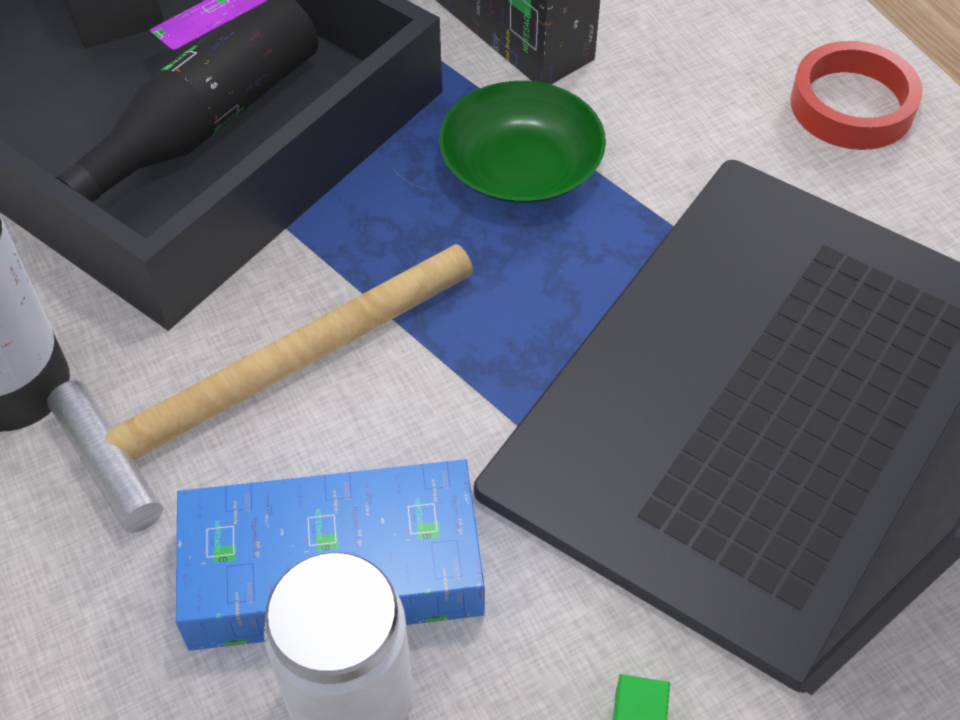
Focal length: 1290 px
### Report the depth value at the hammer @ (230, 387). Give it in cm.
83.7 centimeters

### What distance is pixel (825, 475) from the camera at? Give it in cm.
81.1 centimeters

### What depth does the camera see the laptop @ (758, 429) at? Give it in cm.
83.0 centimeters

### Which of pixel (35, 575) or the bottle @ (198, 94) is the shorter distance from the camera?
pixel (35, 575)

